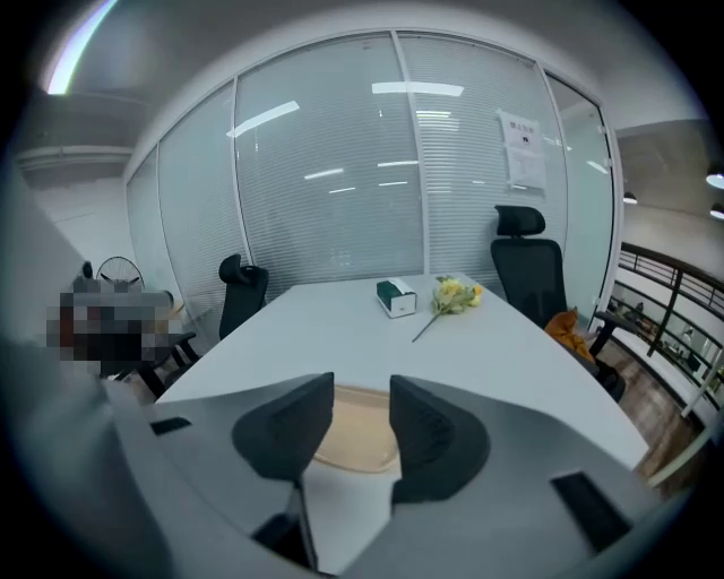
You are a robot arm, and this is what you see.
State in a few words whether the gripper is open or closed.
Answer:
The gripper is open.
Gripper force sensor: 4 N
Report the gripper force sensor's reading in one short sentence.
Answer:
The gripper force sensor reads 4 N.
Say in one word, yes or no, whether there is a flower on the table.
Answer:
Yes
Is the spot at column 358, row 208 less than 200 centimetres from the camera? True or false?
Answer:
true
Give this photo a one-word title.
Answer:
Office
